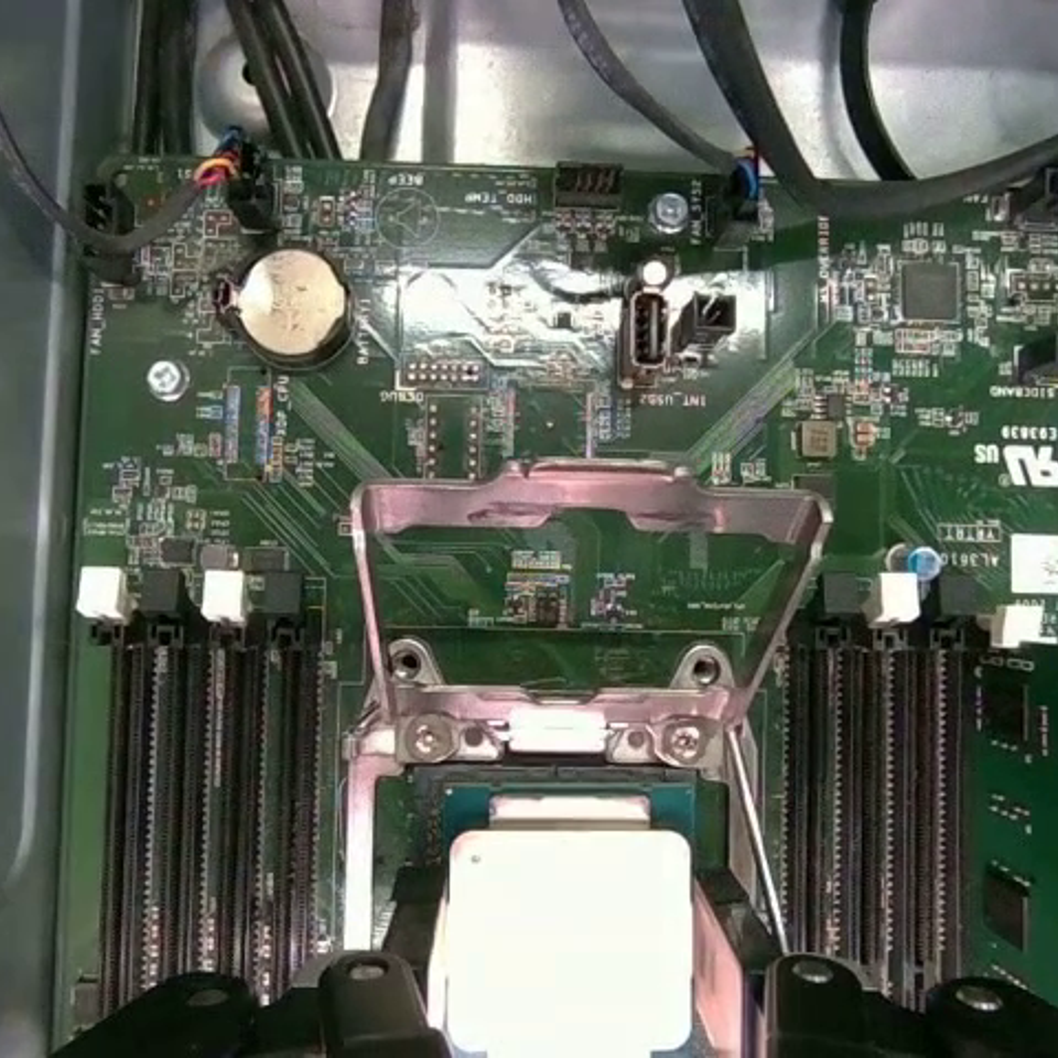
<question>If you had to point to where the chip at (929, 285) isn't, would you point left or right of centre?</question>
<answer>left</answer>
<question>As a diptych made by cutting this image in two, which panel shows the chip at (929, 285), right or left?</question>
<answer>right</answer>
